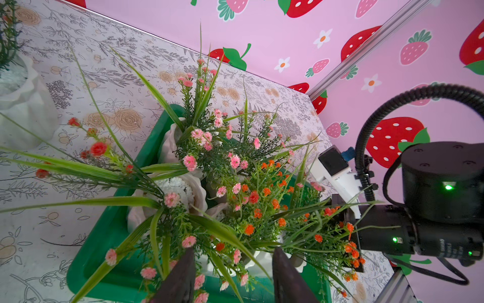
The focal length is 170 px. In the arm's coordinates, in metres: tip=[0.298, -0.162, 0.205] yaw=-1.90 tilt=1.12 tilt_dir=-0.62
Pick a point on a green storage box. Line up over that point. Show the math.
Green storage box: at (118, 288)
Going straight down, the gripper lands at: (166, 265)
Error right in the picture ≈ -0.051 m
Error up in the picture ≈ -0.020 m
Picture right, in the arm's axes = (cos(yaw), sin(yaw)) = (cos(-1.90), sin(-1.90)) = (-0.323, -0.946)
Picture up, in the arm's axes = (-sin(yaw), cos(yaw)) = (0.946, -0.323)
Move = error right × picture right + error up × picture up = -0.051 × (-0.323, -0.946) + (-0.020) × (0.946, -0.323) = (-0.002, 0.055) m
Goal = tip + move = (0.298, -0.162) + (-0.002, 0.055) = (0.296, -0.107) m
Distance to move = √((-0.002)² + 0.055²) = 0.055 m
Lined up already (within 0.02 m)? 0.055 ≥ 0.02, so no
